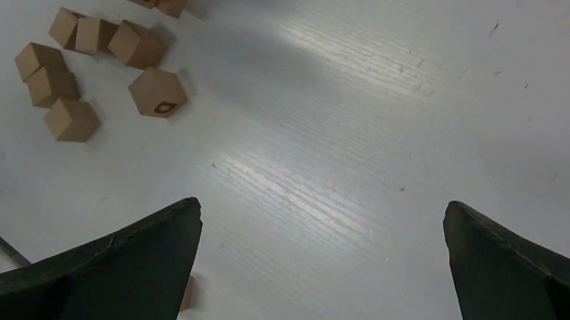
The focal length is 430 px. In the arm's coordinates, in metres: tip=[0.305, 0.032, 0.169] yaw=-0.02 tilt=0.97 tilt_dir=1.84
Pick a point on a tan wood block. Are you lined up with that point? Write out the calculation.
Tan wood block: at (37, 55)
Spot straight below the gripper: (419, 191)
Offset right in the picture ~ -0.368 m
Offset up in the picture ~ 0.128 m
Picture right, in the arm's axes = (cos(yaw), sin(yaw)) = (cos(-0.02), sin(-0.02)) = (1.000, -0.020)
Picture up, in the arm's axes = (-sin(yaw), cos(yaw)) = (0.020, 1.000)
Move = offset right * picture right + offset up * picture up = -0.368 * (1.000, -0.020) + 0.128 * (0.020, 1.000) = (-0.365, 0.135) m
Target = tip + move = (0.305, 0.032) + (-0.365, 0.135) = (-0.060, 0.167) m
Distance to move = sqrt((-0.365)**2 + 0.135**2) = 0.389 m
Lined up (within 0.02 m)? 0.389 >= 0.02, so no
